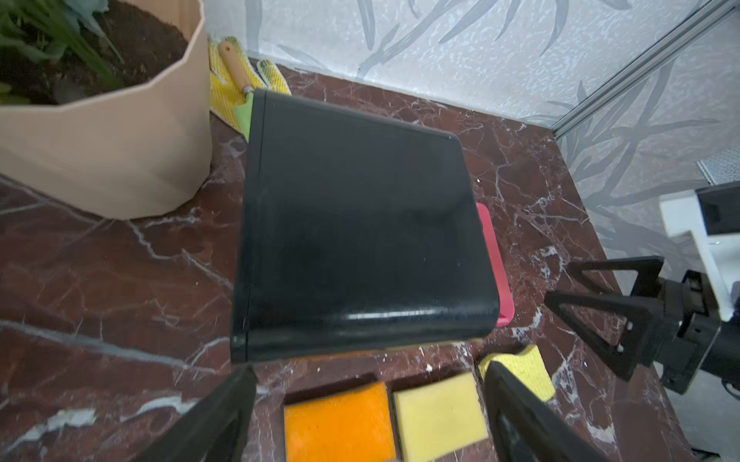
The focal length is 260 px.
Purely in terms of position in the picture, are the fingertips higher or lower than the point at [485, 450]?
In the picture, the fingertips appear higher than the point at [485, 450].
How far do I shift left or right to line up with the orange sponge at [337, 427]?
The left-right offset of the orange sponge at [337, 427] with respect to the end effector is 3.2 cm left.
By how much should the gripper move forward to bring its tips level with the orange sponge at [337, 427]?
For the fingertips to be even with the orange sponge at [337, 427], the arm must advance 9.5 cm.
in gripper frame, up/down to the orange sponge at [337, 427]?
The gripper's vertical error to the orange sponge at [337, 427], expressed in its own frame, is 21.2 cm down.
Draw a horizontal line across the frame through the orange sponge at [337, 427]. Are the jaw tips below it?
No.
